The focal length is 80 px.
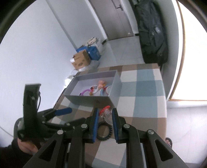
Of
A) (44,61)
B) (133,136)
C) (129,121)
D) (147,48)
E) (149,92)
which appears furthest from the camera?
(44,61)

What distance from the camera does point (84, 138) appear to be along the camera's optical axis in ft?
0.207

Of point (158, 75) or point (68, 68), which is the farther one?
point (68, 68)

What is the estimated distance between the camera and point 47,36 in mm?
724

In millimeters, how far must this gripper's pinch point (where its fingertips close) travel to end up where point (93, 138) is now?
65

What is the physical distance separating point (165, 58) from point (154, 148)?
503 millimetres

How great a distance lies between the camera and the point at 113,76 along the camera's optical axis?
0.252 metres

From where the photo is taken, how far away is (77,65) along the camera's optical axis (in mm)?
1180

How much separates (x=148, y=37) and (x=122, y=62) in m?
0.858

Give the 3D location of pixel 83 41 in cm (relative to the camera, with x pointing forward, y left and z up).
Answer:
(142.8, 48.0, 102.5)

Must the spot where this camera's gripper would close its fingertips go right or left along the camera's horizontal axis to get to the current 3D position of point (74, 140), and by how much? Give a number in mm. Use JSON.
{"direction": "left", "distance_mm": 28}

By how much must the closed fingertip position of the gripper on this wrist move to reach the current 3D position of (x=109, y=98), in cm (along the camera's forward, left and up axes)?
(5.3, -0.8, 1.6)

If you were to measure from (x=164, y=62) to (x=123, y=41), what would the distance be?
185.2 centimetres

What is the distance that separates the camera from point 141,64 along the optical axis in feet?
0.990

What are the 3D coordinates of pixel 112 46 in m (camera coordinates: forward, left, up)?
(1.745, -0.165, 1.049)

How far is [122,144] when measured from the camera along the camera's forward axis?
0.147 m

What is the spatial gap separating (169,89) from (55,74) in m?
1.296

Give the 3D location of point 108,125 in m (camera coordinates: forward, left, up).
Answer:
(0.192, -0.006, -0.091)

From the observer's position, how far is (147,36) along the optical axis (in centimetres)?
30.3

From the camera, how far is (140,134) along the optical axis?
66 millimetres

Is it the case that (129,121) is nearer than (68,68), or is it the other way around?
(129,121)

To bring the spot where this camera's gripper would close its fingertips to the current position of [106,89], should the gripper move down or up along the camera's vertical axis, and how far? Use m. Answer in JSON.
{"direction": "up", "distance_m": 0.038}

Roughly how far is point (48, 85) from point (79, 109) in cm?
95.1

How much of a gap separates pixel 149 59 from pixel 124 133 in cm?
48.0

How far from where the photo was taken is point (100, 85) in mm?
279

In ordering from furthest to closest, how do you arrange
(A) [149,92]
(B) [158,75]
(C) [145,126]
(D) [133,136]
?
(B) [158,75], (A) [149,92], (C) [145,126], (D) [133,136]

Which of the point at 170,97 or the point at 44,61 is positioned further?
the point at 44,61
